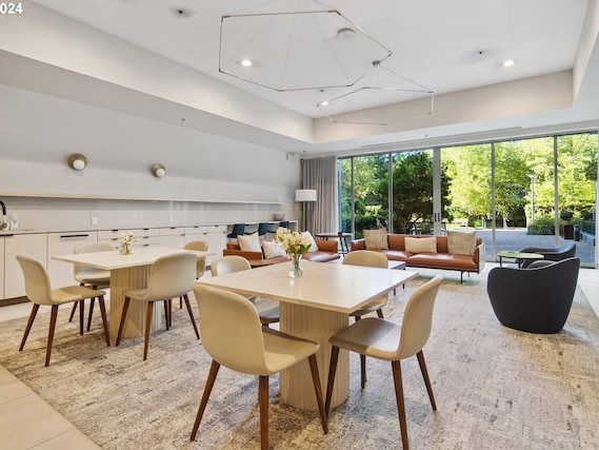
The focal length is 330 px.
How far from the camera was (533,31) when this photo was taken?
405 cm

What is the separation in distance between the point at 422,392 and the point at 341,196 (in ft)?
24.2

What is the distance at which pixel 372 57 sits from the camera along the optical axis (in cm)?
478

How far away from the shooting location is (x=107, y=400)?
6.94 ft

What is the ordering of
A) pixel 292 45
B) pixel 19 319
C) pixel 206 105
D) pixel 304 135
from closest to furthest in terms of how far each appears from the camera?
pixel 19 319
pixel 292 45
pixel 206 105
pixel 304 135

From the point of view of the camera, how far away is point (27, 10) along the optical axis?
11.8 feet

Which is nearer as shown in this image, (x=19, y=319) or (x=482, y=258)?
(x=19, y=319)

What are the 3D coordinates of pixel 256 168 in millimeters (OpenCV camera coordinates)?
(-1049, -1395, 8256)

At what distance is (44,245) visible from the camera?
4.51 metres

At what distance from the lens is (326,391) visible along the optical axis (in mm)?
1866

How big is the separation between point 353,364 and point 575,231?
6.59 m

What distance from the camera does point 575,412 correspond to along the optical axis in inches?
73.3

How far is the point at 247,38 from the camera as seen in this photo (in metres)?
4.33

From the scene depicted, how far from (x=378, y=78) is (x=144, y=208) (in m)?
4.64

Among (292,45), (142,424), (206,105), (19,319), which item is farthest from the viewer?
(206,105)

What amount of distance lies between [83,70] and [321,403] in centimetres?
443

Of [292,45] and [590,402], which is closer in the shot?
[590,402]

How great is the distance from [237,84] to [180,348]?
456 centimetres

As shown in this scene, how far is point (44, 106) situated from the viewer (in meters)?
4.84

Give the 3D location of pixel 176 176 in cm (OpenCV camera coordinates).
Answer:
(-237, -94, 657)

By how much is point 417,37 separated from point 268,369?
4413mm

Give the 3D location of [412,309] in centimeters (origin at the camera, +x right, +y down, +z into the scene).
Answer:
(54, 40, 157)

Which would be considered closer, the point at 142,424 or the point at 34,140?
the point at 142,424
